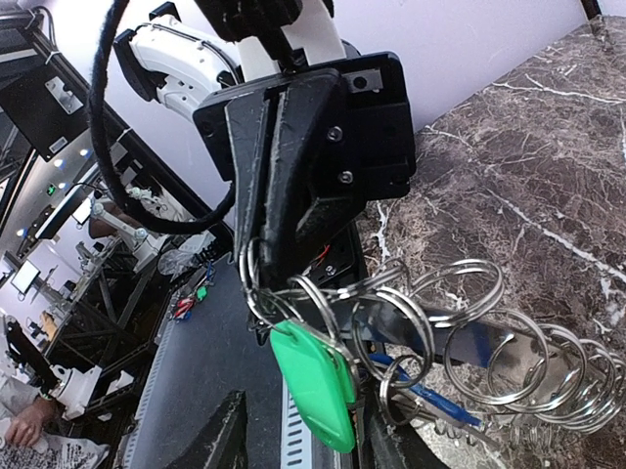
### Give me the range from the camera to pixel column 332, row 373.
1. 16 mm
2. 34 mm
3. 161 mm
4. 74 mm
4.

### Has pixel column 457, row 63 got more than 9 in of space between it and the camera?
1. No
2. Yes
2.

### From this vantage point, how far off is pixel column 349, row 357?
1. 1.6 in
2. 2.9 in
2.

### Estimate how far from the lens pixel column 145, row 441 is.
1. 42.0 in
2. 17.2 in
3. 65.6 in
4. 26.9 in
2.

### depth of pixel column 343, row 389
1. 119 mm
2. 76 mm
2.

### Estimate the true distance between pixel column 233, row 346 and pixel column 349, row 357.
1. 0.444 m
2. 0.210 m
1.

